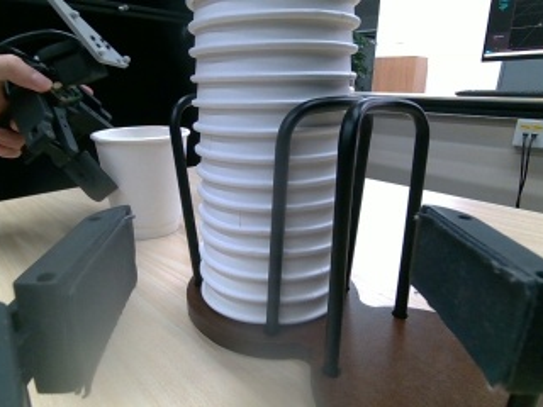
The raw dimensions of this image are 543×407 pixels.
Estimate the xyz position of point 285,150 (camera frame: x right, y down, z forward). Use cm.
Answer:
(0.6, -2.3, 16.0)

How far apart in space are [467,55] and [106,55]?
2.062 meters

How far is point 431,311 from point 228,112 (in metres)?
0.159

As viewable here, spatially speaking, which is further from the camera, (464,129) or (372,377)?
(464,129)

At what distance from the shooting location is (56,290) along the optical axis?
2.40 inches

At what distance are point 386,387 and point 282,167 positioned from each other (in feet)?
0.344

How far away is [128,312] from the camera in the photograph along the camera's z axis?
0.223 meters

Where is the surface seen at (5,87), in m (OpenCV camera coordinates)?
(-0.223, -0.098, 0.290)

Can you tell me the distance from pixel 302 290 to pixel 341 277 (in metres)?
0.042

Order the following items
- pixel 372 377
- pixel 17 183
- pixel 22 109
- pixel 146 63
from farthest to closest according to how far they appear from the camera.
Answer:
pixel 146 63 → pixel 17 183 → pixel 22 109 → pixel 372 377

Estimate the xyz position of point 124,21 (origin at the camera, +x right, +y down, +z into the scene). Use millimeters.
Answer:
(-485, -604, 1176)

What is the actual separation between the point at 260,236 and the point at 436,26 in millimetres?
2226

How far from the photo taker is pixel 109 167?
0.305 metres

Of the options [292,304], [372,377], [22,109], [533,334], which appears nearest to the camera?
[533,334]

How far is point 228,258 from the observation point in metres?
0.192

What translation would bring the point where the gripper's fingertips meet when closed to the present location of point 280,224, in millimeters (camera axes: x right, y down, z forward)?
(4, 3, 59)

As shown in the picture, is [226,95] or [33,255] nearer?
[226,95]

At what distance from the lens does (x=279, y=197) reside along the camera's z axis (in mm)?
167

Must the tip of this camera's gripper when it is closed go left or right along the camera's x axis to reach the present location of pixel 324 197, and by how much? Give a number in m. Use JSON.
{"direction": "right", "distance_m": 0.026}

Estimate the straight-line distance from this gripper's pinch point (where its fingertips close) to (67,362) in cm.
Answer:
6.5

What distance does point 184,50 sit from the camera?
4.489ft

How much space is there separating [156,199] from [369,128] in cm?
19.8

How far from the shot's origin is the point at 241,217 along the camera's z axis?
181mm

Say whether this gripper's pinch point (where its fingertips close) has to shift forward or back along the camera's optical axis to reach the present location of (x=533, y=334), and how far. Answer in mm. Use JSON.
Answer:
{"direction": "back", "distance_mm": 46}

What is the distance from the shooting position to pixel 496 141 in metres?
1.331

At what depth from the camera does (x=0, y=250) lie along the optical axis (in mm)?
301

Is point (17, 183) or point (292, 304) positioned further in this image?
point (17, 183)
